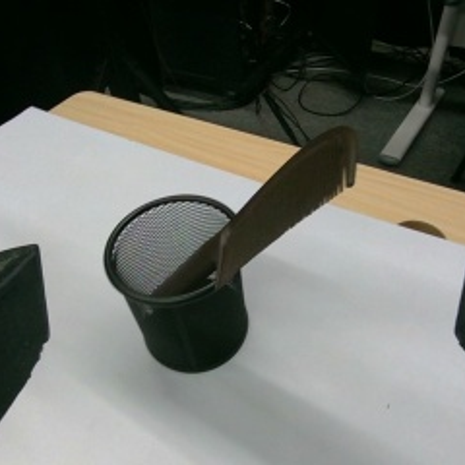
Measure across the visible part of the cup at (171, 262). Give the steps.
True size: about 12.3 cm
Edge pixels: (163, 199), (186, 370)
Apparent size = sqrt((186 - 163)^2 + (370 - 199)^2) = 173 px
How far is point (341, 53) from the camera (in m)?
1.705
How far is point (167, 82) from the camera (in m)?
1.789
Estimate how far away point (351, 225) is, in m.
0.388
